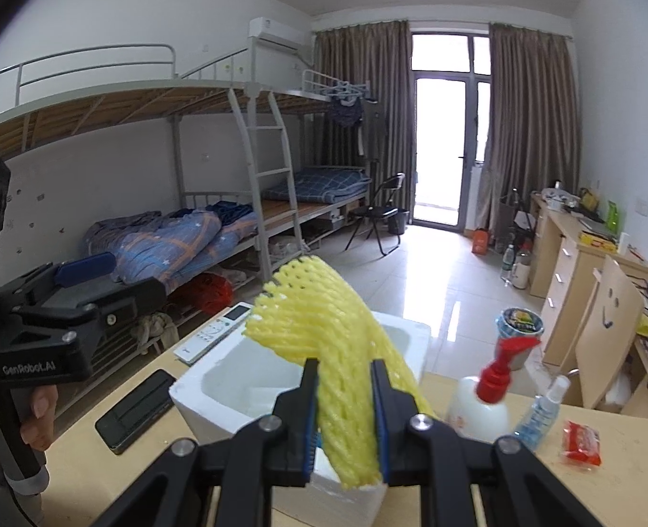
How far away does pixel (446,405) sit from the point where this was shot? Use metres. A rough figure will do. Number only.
0.34
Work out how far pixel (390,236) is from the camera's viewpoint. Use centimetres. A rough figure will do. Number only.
323
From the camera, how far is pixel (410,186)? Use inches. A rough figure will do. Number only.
135
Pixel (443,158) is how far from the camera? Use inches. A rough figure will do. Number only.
126
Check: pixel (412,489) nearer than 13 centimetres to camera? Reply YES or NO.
NO.
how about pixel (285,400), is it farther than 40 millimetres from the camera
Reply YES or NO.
YES.
